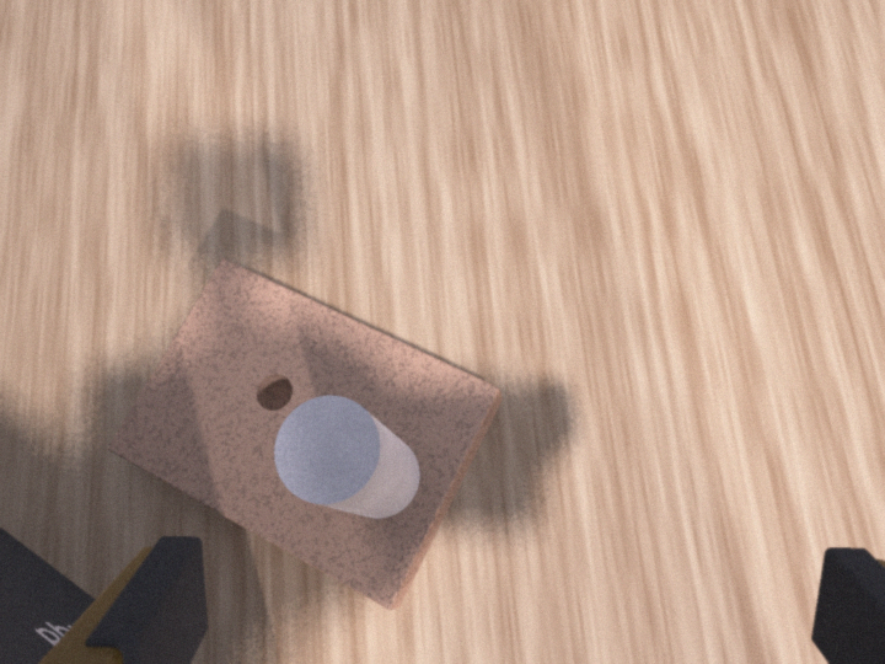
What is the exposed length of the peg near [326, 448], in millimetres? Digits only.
56
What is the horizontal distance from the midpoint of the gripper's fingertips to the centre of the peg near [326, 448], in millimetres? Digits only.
49
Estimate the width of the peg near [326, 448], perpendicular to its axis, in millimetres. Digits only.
24
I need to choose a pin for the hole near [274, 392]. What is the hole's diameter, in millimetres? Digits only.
11
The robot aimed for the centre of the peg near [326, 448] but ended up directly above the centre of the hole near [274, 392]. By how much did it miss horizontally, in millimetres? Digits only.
42
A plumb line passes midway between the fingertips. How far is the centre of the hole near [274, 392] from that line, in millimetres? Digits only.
91
